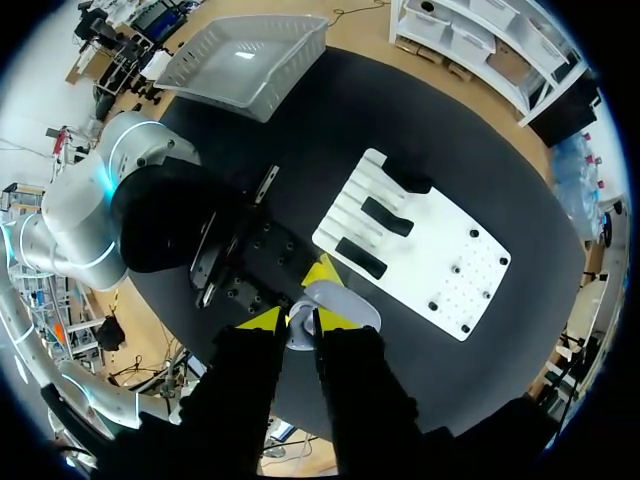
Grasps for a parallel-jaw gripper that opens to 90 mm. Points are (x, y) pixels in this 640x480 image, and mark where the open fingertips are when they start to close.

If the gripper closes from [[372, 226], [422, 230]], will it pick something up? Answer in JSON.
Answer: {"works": false, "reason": "slips"}

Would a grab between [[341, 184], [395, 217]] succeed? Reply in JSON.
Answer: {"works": false, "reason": "finger_hits_object"}

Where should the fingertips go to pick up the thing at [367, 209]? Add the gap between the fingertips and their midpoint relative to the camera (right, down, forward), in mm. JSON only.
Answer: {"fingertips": [[375, 231], [392, 204]], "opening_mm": 42, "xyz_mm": [99, -20, 259]}

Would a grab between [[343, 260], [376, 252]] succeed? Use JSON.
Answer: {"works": false, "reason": "finger_hits_object"}

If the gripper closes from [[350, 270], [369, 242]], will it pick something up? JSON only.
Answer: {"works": true}

